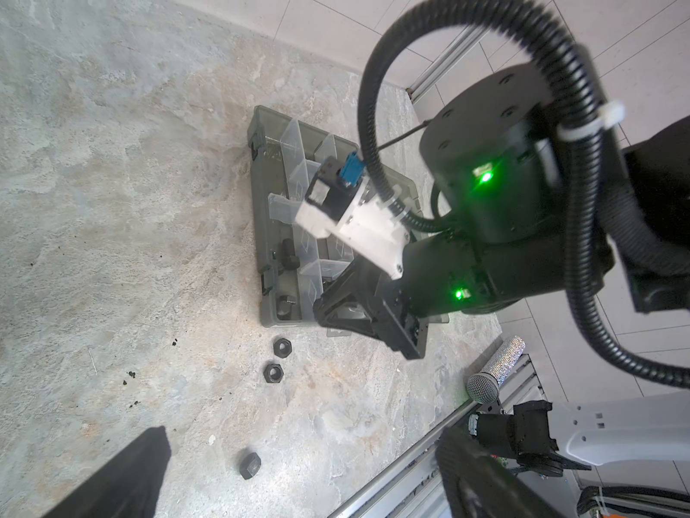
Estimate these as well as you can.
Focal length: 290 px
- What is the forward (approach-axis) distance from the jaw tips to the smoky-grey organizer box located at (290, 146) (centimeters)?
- about 42.7 centimeters
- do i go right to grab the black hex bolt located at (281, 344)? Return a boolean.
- false
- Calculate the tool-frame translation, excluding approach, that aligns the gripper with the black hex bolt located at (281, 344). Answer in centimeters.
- left: 2.5 centimeters, then down: 15.4 centimeters
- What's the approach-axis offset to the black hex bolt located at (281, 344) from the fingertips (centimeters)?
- about 23.6 centimeters
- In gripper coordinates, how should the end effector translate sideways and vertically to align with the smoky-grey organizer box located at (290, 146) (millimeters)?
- left: 16 millimeters, then up: 53 millimeters
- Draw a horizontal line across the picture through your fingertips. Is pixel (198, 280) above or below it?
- above
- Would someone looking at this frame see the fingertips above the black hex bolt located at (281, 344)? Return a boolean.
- false
